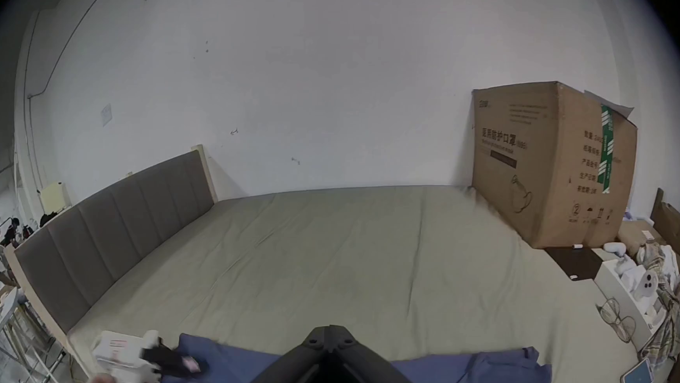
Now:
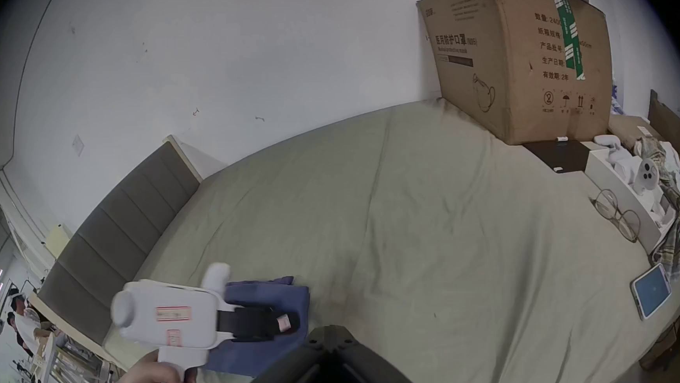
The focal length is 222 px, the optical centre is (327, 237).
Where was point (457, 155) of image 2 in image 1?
[490, 252]
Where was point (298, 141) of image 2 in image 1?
[329, 195]
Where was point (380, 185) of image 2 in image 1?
[420, 269]
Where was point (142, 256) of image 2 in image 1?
[136, 259]
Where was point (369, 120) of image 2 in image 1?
[404, 194]
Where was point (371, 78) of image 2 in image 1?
[412, 153]
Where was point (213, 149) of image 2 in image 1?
[239, 174]
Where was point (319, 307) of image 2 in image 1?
out of view
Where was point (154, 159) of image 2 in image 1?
[178, 162]
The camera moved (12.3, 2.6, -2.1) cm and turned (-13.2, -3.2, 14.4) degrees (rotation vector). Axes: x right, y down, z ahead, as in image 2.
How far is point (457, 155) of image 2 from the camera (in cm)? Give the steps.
In image 1: (490, 252)
Lens distortion: too large to triangulate
Depth by eye ≈ 49.0 cm
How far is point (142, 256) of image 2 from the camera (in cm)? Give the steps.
In image 1: (136, 259)
Lens distortion: too large to triangulate
Depth by eye ≈ 82.6 cm
